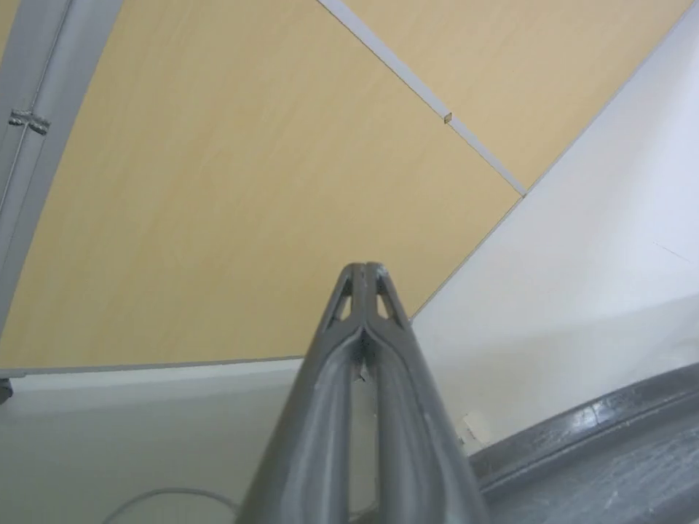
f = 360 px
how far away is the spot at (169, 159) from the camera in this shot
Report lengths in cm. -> Maybe 49.4 centimetres.
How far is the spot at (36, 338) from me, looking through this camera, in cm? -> Somewhere near 56.5 centimetres.
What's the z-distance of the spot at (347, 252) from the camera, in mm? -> It's 784 millimetres away.
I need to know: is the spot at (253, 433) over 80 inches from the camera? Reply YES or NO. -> NO.
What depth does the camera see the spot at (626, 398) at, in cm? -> The depth is 14.5 centimetres.
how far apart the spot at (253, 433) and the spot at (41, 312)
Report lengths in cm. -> Approximately 50.5 centimetres.
